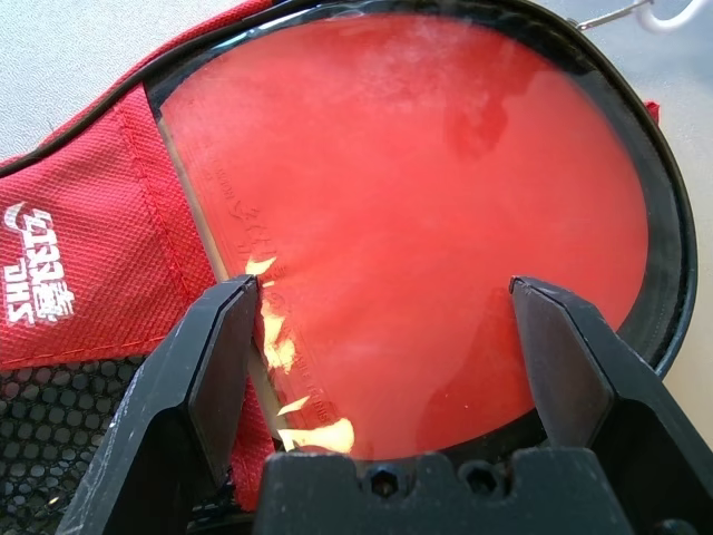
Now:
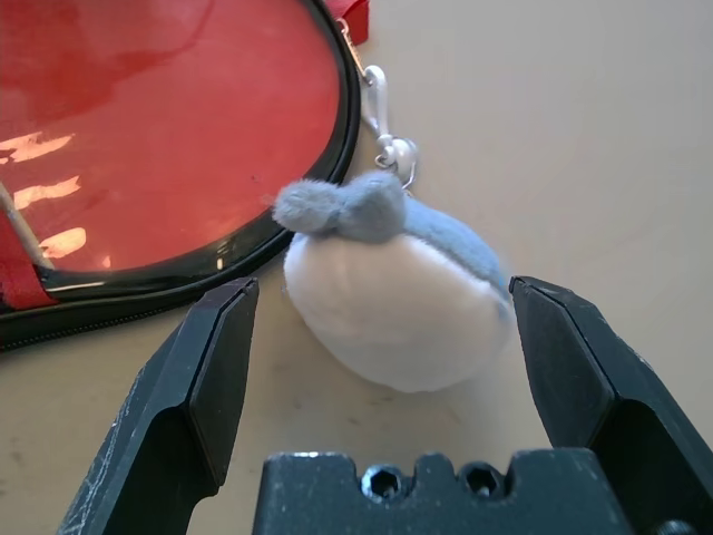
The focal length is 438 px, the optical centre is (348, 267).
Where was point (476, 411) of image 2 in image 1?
out of view
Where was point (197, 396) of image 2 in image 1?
on the gripper
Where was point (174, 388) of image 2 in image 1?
on the gripper
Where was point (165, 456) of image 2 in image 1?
on the gripper
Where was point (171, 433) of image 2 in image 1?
on the gripper
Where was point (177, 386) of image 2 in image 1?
on the gripper
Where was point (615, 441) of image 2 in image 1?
on the gripper
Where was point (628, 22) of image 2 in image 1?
out of view
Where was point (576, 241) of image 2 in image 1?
out of view
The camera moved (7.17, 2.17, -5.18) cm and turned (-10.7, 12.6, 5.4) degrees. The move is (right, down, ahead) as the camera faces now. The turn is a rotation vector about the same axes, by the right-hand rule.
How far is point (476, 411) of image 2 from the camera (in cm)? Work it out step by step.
Match in image 1: out of view, so can't triangulate
Depth: about 21.2 cm
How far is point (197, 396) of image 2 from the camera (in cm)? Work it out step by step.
Match in image 1: it moves with the camera, so can't triangulate
Depth: about 7.6 cm
